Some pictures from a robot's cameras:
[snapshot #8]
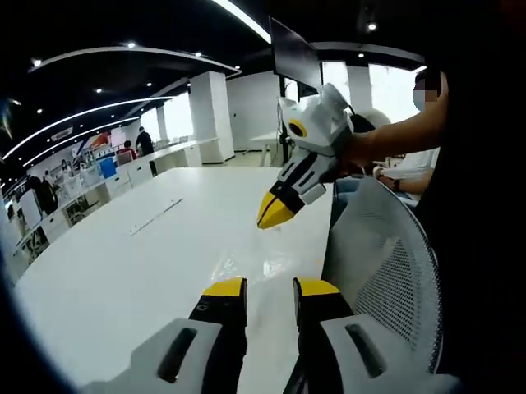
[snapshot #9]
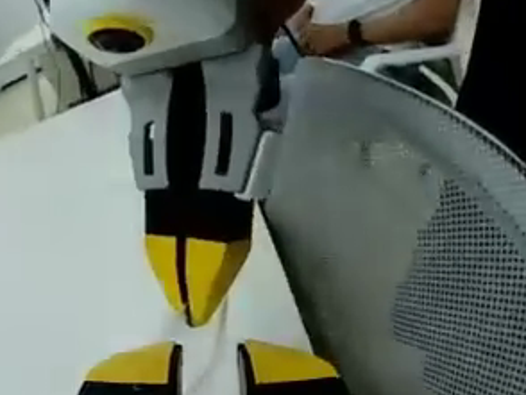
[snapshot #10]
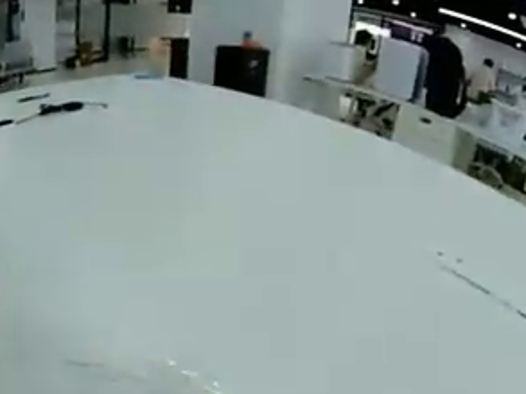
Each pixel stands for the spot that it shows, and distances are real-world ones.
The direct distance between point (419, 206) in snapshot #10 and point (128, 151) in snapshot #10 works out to 2 ft.
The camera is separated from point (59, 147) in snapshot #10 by 2 ft.
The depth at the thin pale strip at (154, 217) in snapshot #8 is 2 ft.
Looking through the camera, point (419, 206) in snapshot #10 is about 2 ft away.
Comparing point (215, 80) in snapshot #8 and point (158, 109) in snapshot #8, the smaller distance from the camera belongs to point (215, 80) in snapshot #8.
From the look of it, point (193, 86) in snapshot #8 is 12 ft from the camera.
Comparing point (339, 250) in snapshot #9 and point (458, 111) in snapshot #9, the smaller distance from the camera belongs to point (458, 111) in snapshot #9.
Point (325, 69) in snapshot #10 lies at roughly 9 ft from the camera.
